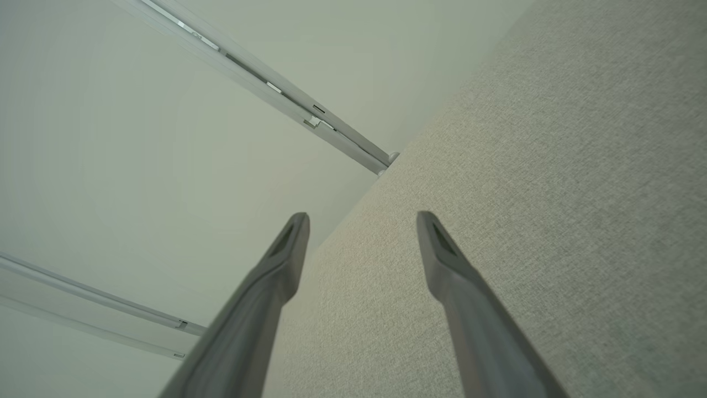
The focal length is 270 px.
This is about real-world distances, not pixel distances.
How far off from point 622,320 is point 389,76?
2.160ft

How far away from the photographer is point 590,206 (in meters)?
0.162

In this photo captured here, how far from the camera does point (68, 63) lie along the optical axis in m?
0.589

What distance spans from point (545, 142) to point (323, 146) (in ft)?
1.913

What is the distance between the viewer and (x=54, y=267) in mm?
867

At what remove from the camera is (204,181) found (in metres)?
0.760

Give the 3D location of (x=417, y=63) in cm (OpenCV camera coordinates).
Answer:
(16.1, -33.2, 66.4)

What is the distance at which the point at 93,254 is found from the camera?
85.2cm

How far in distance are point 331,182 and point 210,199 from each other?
1.168 feet

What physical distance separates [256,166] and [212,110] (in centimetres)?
17.6

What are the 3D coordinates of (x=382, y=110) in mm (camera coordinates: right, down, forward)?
(78, -233, 714)

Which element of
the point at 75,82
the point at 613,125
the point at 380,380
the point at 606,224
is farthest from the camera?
the point at 75,82

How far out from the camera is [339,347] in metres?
0.295

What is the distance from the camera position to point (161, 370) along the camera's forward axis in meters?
0.898

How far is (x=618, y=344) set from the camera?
125 millimetres

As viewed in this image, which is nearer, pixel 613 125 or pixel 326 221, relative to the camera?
pixel 613 125

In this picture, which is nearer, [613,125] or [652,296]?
[652,296]

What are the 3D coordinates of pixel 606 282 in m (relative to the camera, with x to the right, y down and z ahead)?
(0.135, 0.045, 0.139)

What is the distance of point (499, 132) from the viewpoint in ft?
0.858

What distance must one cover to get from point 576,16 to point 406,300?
0.327 meters

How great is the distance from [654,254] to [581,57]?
0.184 metres

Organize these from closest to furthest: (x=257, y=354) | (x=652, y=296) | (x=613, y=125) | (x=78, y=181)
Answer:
(x=257, y=354), (x=652, y=296), (x=613, y=125), (x=78, y=181)

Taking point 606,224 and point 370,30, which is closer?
point 606,224
